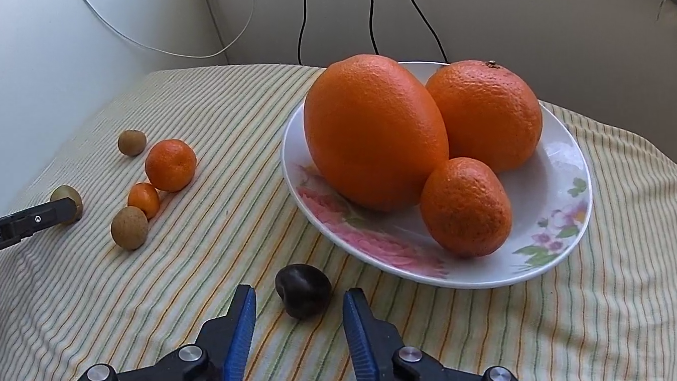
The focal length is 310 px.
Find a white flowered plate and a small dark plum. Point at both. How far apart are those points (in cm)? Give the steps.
White flowered plate: at (549, 191), depth ≈ 12.2 cm
Small dark plum: at (303, 288), depth ≈ 12.6 cm
Gap across the image ≈ 13.7 cm
Depth gap = 12.6 - 12.2 = 0.4 cm
Distance = sqrt(gap across the image^2 + depth gap^2) = sqrt(13.7^2 + 0.4^2) = 13.7 cm
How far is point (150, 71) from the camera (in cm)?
41.5
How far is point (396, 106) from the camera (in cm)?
11.0
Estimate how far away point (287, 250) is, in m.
0.16
